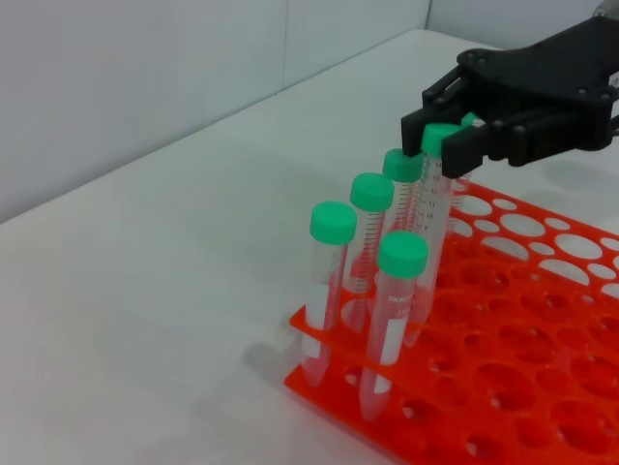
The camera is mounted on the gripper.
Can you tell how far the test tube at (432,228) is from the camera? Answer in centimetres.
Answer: 30.3 centimeters
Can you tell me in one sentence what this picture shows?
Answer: A black gripper is holding a clear, green-capped tube over a red rack that holds several similar tubes on a pale surface.
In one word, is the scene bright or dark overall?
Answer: Bright
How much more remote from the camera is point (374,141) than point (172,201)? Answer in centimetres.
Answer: 12.5 centimeters
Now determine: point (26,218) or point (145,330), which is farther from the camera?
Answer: point (26,218)
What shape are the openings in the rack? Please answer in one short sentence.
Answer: The openings are round.
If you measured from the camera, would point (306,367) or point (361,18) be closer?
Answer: point (306,367)
